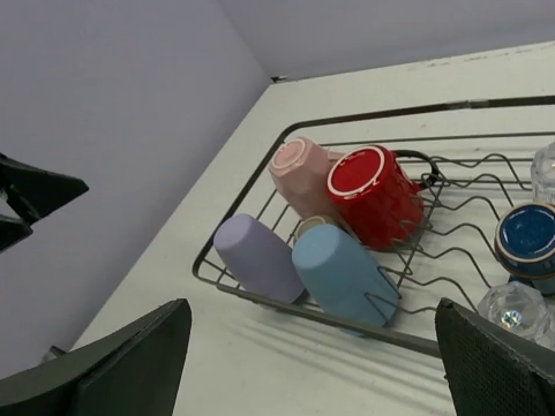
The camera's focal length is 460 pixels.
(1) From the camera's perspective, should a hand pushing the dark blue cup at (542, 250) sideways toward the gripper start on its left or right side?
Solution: right
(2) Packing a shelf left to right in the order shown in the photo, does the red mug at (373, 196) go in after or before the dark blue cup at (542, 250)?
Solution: before
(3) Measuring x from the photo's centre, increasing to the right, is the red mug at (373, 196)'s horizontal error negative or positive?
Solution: positive
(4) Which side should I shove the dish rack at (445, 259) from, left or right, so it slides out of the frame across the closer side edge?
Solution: left
